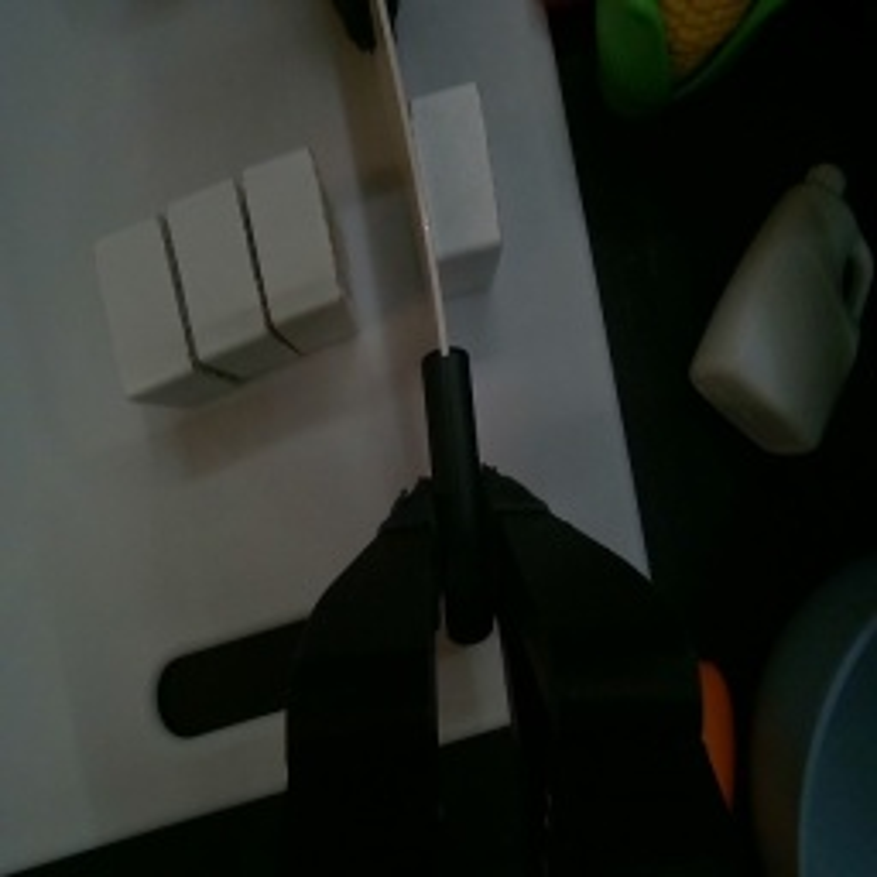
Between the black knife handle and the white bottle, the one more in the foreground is the black knife handle.
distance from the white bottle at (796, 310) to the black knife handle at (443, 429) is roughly twelve centimetres
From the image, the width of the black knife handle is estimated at one centimetre.
